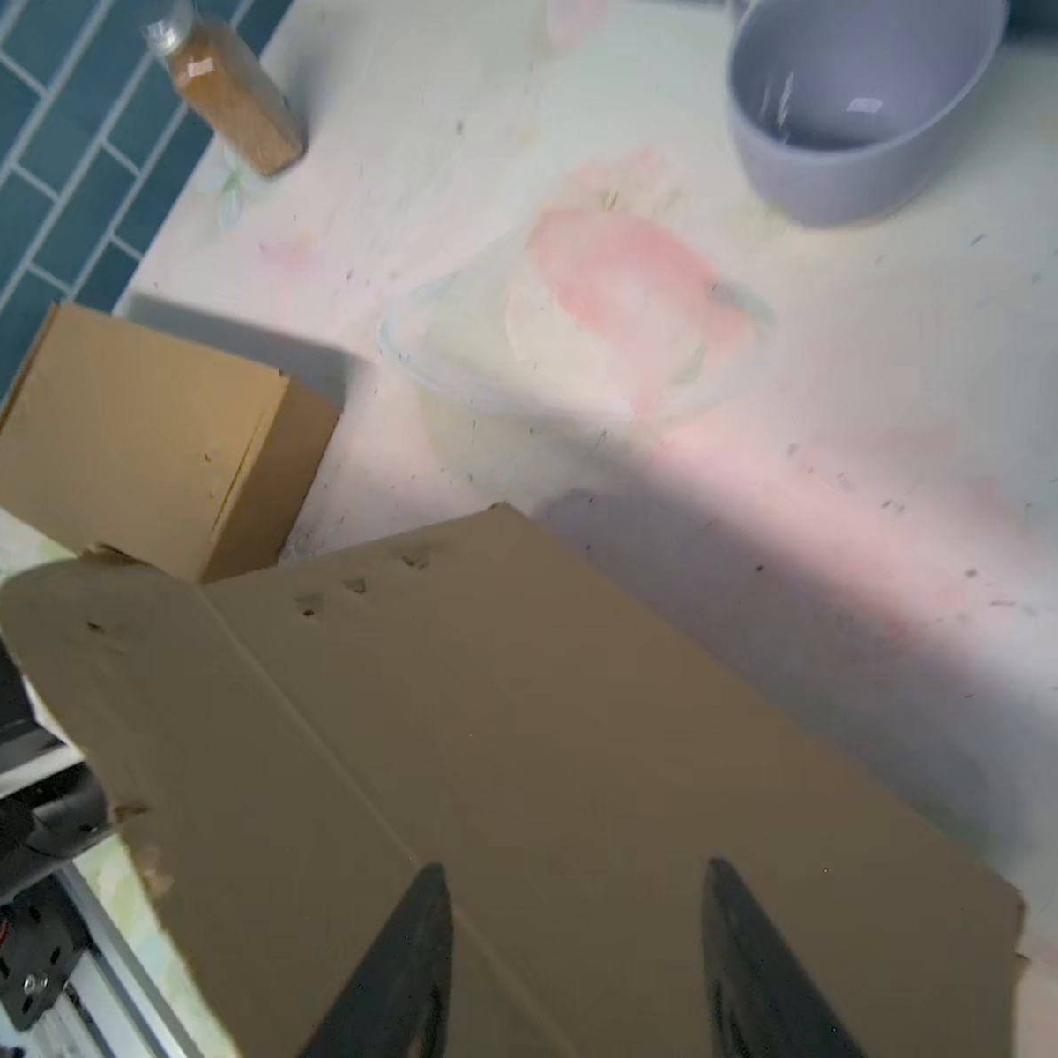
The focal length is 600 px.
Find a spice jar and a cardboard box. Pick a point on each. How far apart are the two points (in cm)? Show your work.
Spice jar: pixel (226, 85), depth: about 45.0 cm
Cardboard box: pixel (266, 703), depth: about 17.6 cm
Gap across the image: about 40.9 cm
Depth gap = 45.0 - 17.6 = 27.4 cm
Straight-line distance = sqrt(gap across the image^2 + depth gap^2) = sqrt(40.9^2 + 27.4^2) = 49.2 cm
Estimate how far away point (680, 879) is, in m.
0.173
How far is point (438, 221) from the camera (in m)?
0.446
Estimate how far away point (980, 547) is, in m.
0.286
